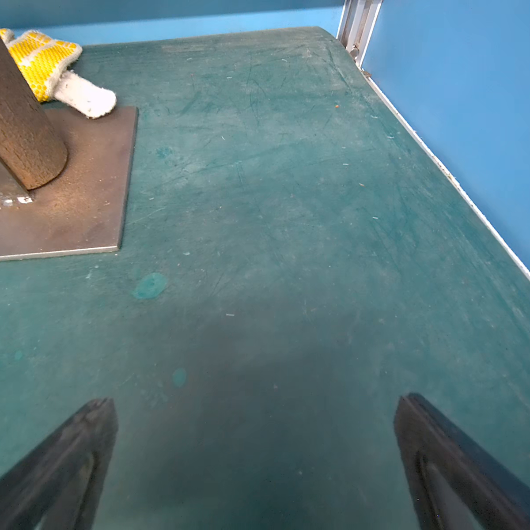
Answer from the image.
(1) Looking at the image, how far left or right of the fingertips is the yellow glove at pixel column 44, row 56, in centimeters?
Solution: left: 19.8
(2) vertical distance from gripper axis to the yellow glove at pixel column 44, row 56 (end-effector frame), in centimeters?
Solution: up: 11.9
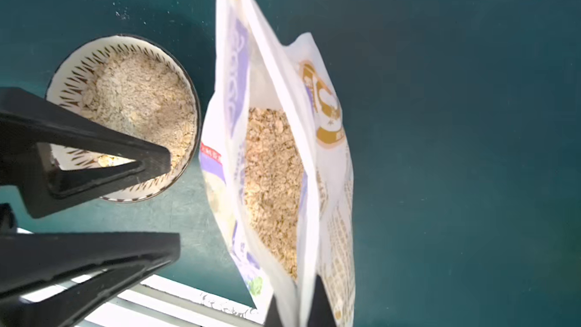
(3) Looking at the image, how far left or right of the fingertips is the bowl at pixel column 72, row 78, in centimeters?
Solution: left: 16.4
(4) vertical distance from gripper axis to the bowl at pixel column 72, row 78 (end-effector frame), in centimeters?
Solution: up: 2.8
